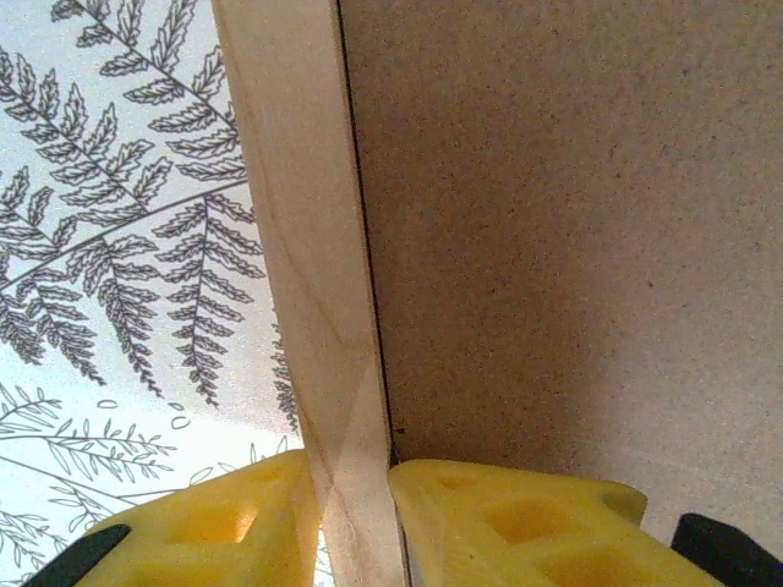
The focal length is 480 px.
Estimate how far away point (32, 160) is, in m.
0.085
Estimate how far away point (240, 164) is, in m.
0.081
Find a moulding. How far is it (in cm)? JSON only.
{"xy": [312, 245], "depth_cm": 7.5}
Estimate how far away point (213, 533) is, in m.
0.073
